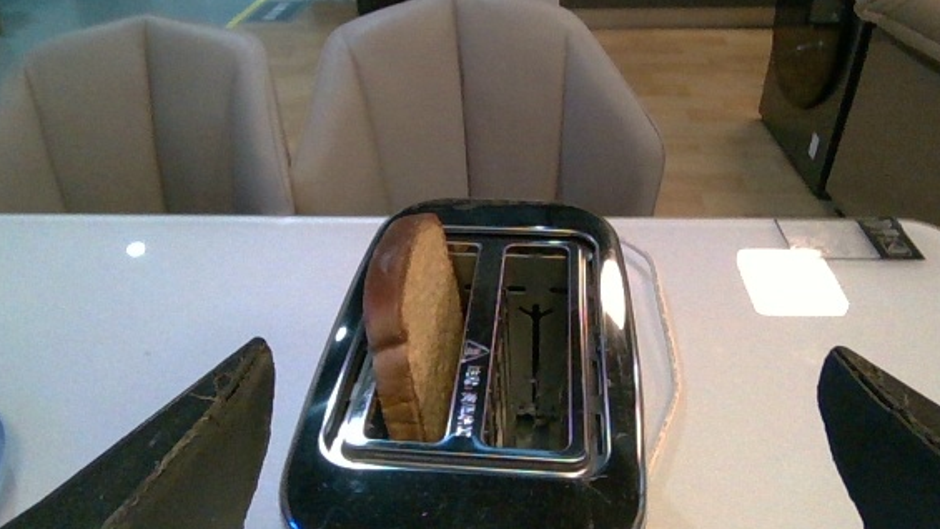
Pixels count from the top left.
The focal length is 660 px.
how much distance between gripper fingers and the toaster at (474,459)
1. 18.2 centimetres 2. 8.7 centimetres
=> 1. 18.2 centimetres
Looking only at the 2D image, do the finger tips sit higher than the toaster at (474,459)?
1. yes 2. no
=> 1. yes
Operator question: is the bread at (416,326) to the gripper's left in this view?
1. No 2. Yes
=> 2. Yes
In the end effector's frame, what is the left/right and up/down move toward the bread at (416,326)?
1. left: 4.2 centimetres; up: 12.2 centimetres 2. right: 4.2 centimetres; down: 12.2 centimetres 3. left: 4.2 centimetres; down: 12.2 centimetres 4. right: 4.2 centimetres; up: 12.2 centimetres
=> 3. left: 4.2 centimetres; down: 12.2 centimetres
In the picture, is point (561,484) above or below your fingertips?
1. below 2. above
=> 1. below
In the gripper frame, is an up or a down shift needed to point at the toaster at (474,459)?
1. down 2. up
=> 1. down
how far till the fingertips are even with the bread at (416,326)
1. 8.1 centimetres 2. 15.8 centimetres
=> 2. 15.8 centimetres
